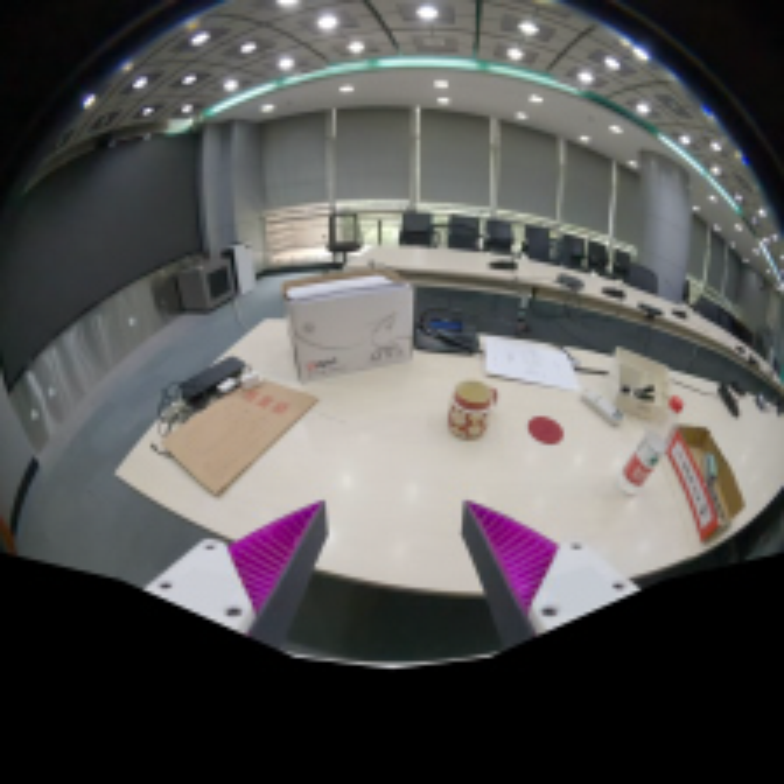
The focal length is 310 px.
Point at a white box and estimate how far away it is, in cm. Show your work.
Location: (348, 327)
Opposite edges: (293, 334), (411, 317)
Span in the image = √((411 − 293)² + (334 − 317)²) = 119 px
Real span ≈ 30.3 cm
Distance from the camera = focal length × real span / span in the image = 310 × 30.3 / 119 = 78.9 cm
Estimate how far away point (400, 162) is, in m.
4.010
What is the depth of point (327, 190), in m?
4.262
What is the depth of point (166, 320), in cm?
324.6
